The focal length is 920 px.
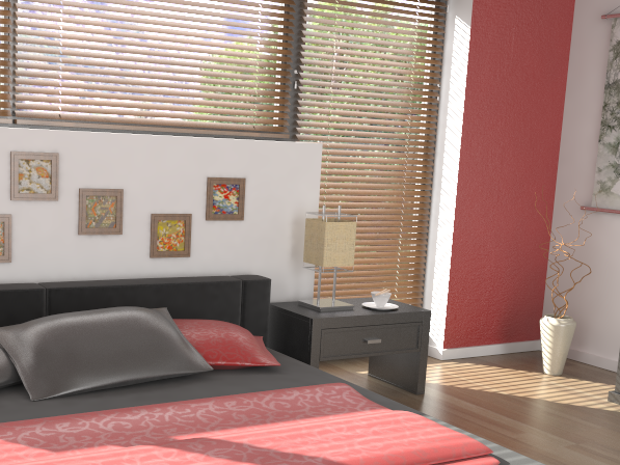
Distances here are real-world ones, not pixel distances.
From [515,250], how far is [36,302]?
301 cm

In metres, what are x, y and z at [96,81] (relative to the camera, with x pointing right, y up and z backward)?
(-0.97, 0.68, -4.19)

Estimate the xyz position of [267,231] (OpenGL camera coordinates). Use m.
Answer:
(-0.21, 0.00, -4.47)

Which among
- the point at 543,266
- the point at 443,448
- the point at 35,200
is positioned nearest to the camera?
the point at 443,448

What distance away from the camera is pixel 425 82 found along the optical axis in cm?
525

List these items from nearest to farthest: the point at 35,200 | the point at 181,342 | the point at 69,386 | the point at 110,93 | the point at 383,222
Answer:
the point at 69,386 < the point at 181,342 < the point at 35,200 < the point at 110,93 < the point at 383,222

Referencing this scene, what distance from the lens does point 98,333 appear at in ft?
10.7

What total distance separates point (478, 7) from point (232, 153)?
69.4 inches

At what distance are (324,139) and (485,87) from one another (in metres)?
1.02

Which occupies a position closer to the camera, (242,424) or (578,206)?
(242,424)

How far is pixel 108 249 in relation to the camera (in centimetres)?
402

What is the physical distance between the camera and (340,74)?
4.92 metres

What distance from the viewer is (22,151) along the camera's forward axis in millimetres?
3765

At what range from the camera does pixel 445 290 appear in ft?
17.5

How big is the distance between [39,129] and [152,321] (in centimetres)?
109

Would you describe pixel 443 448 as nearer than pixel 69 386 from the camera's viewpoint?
Yes

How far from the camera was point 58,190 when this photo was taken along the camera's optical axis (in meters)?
3.87

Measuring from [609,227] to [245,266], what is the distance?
7.34 feet

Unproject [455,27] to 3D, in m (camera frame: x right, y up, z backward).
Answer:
(0.80, 1.14, -5.26)

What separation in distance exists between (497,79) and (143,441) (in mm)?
3461

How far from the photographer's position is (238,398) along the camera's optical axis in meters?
3.03

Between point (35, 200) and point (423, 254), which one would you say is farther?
point (423, 254)

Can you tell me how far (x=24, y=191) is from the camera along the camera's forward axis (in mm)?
3785
